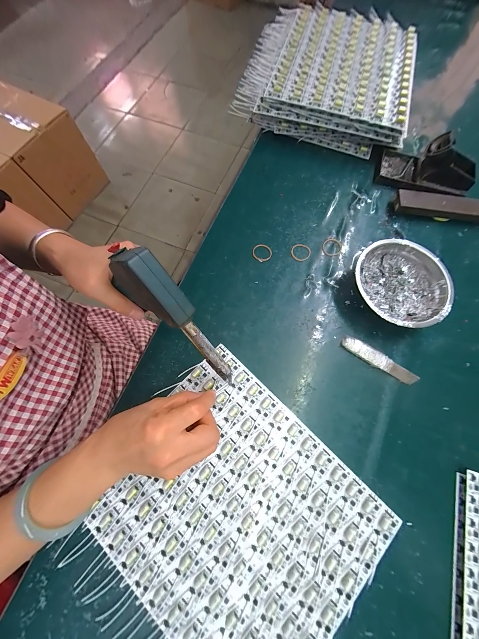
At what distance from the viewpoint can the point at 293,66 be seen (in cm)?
75.3

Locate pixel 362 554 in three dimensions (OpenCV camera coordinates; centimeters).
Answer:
(13.4, 25.5, 24.7)

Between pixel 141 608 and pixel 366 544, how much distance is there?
0.243m

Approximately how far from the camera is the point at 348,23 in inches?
18.56

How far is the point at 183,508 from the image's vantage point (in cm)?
25.5

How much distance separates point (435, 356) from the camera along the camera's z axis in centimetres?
31.4

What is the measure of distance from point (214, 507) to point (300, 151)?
0.596 metres

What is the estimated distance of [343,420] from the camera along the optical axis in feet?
0.945

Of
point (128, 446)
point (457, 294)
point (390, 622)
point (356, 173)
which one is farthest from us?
point (356, 173)

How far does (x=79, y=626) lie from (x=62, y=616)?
0.064 feet

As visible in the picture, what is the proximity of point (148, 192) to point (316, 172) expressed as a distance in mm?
1233

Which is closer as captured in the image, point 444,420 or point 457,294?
point 444,420

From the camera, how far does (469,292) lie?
1.128 ft

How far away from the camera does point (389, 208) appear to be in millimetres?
386

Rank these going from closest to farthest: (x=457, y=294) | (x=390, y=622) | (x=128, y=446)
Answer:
1. (x=128, y=446)
2. (x=390, y=622)
3. (x=457, y=294)

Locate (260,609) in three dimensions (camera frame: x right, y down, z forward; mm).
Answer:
(21, 295, 231)

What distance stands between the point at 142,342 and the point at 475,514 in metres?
0.495

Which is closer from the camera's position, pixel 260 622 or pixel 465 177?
pixel 260 622

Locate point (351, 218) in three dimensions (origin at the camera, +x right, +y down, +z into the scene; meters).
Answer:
(0.185, -0.167, 0.377)

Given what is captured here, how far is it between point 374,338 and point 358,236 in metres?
0.167

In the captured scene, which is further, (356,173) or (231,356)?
(356,173)

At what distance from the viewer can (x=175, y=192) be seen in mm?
1339

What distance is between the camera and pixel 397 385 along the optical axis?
0.985 ft
